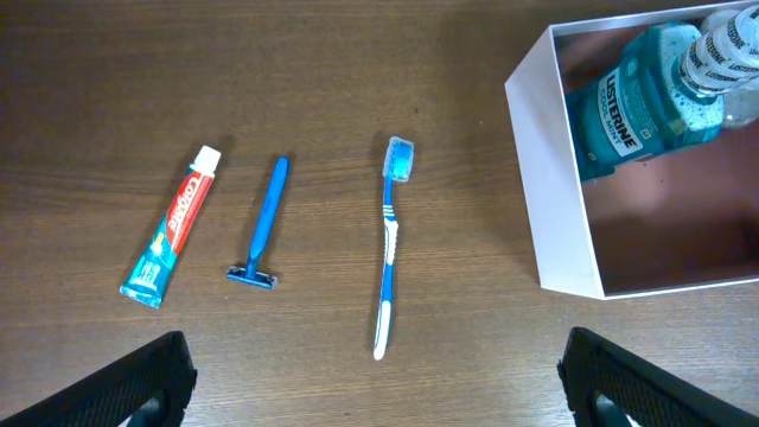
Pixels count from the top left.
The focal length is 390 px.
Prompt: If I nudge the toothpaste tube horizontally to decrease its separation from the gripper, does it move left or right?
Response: Right

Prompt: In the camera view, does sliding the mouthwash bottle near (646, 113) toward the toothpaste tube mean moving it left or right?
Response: Left

